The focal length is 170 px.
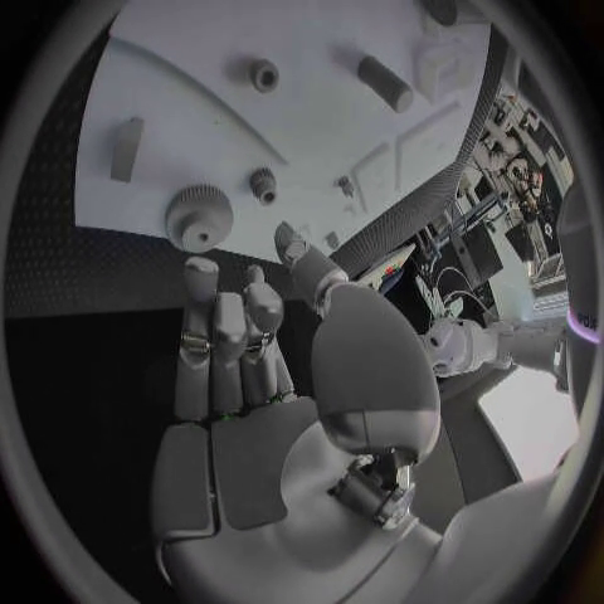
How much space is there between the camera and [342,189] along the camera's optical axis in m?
0.179

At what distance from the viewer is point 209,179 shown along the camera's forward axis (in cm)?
10.9

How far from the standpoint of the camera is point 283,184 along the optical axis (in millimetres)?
150

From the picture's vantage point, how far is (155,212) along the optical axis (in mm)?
101

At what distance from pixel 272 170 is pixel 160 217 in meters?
0.102

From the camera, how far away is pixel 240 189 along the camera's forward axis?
132 millimetres

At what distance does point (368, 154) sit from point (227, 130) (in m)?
0.147

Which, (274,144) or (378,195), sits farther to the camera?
(378,195)

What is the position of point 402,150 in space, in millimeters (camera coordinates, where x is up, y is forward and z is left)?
(150, 154, -130)

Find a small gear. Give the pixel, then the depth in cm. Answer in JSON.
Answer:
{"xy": [262, 185], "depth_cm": 12.3}

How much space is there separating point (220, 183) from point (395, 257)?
57.80 inches

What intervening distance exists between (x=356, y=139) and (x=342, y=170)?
0.120 feet

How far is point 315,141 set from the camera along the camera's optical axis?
0.387 feet

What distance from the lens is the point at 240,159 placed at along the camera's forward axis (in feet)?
0.356

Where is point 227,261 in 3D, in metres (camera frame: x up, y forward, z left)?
(0.044, 0.216, 0.095)

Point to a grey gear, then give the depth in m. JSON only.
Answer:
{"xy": [199, 218], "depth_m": 0.114}

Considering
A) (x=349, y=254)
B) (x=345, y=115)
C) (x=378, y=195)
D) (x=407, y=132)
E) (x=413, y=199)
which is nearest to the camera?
(x=345, y=115)

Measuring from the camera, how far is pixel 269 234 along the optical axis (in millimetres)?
211

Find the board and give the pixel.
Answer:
(227, 113)

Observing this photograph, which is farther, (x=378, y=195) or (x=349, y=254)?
(x=349, y=254)
